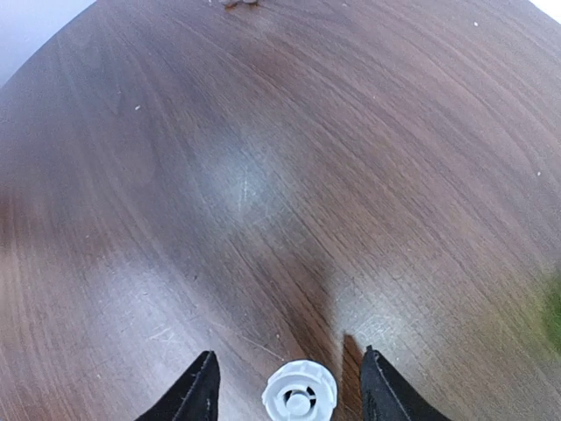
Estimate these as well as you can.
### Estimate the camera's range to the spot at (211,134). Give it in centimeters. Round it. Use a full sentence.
From the viewpoint of this photo, the spot at (211,134) is 19 centimeters away.

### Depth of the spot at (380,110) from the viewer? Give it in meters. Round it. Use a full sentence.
The depth of the spot at (380,110) is 0.17 meters.

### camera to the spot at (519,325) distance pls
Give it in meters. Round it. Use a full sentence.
The spot at (519,325) is at a depth of 0.11 meters.

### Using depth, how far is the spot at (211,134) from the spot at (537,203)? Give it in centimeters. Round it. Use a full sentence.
Measured in 3D, the distance from the spot at (211,134) to the spot at (537,203) is 21 centimeters.

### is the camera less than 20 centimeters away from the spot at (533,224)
yes

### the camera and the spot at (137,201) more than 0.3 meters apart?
no

